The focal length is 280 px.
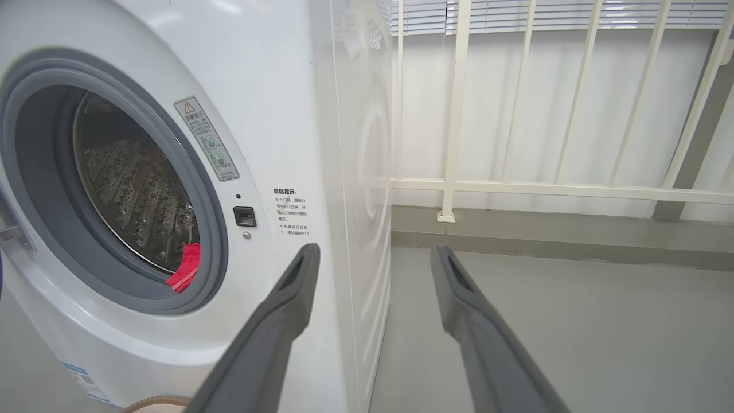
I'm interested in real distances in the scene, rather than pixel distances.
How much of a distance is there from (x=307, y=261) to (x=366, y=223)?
0.319 m

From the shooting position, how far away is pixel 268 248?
0.298 m

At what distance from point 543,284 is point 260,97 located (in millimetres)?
967

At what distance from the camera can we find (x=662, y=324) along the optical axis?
66.9 cm

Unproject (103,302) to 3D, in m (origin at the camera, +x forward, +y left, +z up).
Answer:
(0.413, 0.398, -0.149)

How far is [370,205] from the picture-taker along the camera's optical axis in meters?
0.428

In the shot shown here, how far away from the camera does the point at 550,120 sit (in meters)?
0.988

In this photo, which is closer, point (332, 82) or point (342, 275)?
point (332, 82)

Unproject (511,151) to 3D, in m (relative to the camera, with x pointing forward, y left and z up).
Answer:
(1.029, -0.551, 0.197)

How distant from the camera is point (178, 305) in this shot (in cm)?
37.3

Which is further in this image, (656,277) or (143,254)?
(656,277)

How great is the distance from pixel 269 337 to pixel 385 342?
2.263 ft

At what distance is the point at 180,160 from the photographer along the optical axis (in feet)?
0.910

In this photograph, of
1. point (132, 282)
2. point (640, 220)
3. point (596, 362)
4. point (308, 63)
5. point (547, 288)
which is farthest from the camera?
point (640, 220)

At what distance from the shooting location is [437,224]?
1107 millimetres

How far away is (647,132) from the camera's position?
0.925 m

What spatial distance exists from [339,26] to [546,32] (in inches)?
39.16

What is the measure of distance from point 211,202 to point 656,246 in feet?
4.452

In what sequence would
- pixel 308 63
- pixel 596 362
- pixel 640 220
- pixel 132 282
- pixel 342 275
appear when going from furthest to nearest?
pixel 640 220, pixel 596 362, pixel 132 282, pixel 342 275, pixel 308 63

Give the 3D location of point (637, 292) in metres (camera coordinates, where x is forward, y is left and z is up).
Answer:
(0.783, -0.807, -0.260)

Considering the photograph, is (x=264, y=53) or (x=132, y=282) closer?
(x=264, y=53)

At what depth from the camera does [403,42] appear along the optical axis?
0.957m

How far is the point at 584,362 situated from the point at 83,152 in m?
1.043
